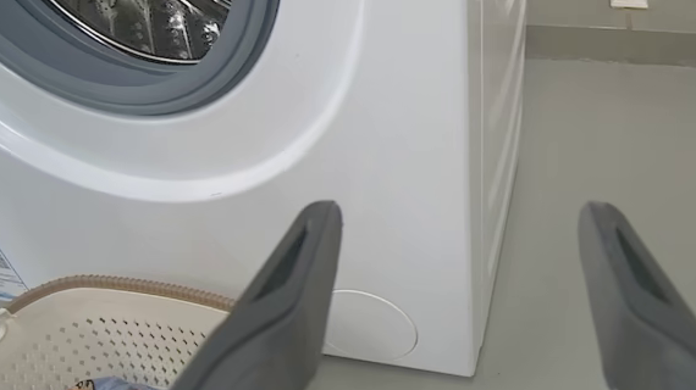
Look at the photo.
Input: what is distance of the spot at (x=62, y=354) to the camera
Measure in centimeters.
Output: 63.2 centimeters.
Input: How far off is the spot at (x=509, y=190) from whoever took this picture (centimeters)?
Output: 76.5 centimeters.
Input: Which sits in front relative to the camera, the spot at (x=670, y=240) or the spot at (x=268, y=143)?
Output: The spot at (x=268, y=143).
